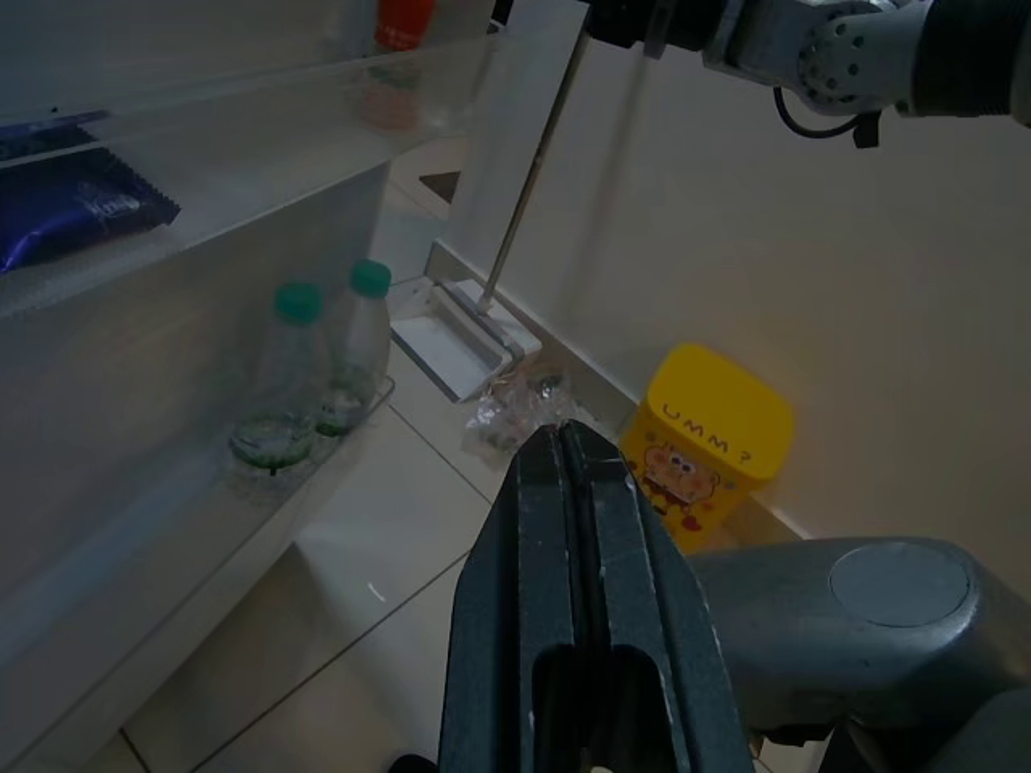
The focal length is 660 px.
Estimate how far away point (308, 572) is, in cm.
81.8
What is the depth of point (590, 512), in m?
0.078
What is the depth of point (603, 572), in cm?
7.1
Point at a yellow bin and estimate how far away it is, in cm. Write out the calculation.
Location: (706, 438)
Endpoints: (650, 388), (749, 492)
Span in pixels = sqrt((749 - 650)^2 + (492 - 388)^2) = 144 px
Actual span ≈ 18.5 cm
Depth = focal length * actual span / span in pixels = 660 * 18.5 / 144 = 84.8 cm
